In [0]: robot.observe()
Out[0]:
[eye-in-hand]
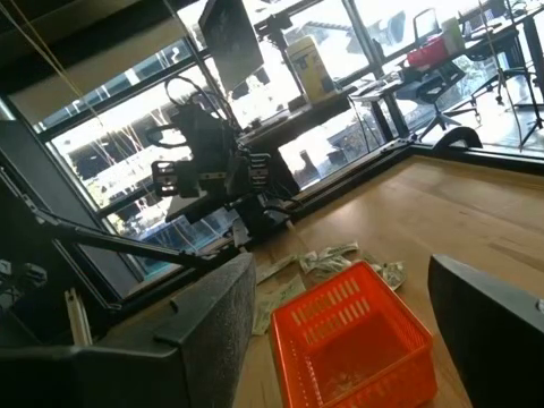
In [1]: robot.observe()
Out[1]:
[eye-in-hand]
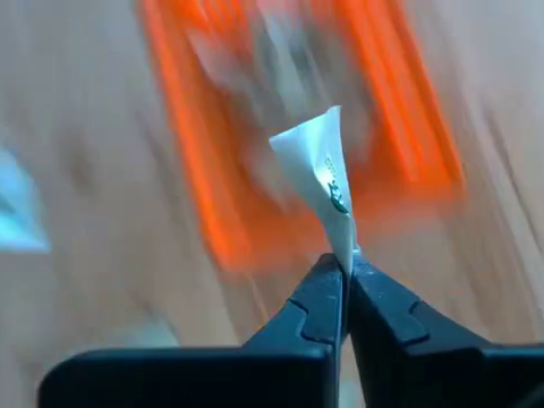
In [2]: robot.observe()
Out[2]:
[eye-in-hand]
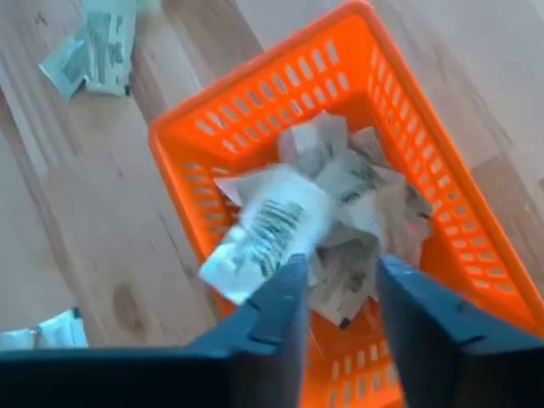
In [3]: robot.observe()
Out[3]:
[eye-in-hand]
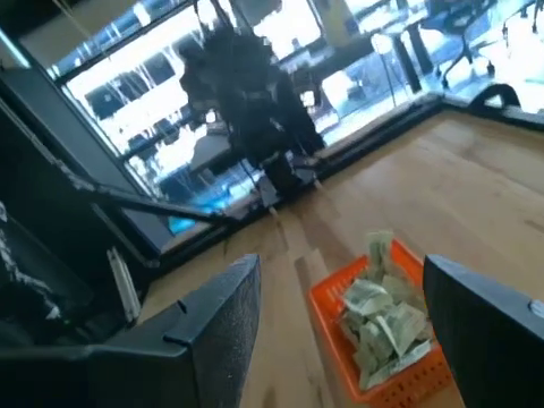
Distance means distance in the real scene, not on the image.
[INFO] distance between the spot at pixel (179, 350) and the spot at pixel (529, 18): 4015 millimetres
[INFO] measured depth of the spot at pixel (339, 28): 1269 millimetres
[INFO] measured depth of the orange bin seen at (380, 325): 310 millimetres
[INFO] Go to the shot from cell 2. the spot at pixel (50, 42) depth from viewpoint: 276 millimetres
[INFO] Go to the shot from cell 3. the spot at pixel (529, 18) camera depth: 2951 millimetres
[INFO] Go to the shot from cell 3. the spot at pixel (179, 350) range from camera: 59 millimetres
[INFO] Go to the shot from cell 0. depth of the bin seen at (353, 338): 359 millimetres
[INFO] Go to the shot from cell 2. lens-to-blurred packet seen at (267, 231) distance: 159 millimetres
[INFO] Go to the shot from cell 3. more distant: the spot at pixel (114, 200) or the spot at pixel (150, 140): The spot at pixel (150, 140)
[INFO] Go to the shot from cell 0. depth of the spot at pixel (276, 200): 821 millimetres
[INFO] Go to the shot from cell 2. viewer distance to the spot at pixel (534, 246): 171 millimetres
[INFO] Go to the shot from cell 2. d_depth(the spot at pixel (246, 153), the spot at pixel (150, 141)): 42 millimetres
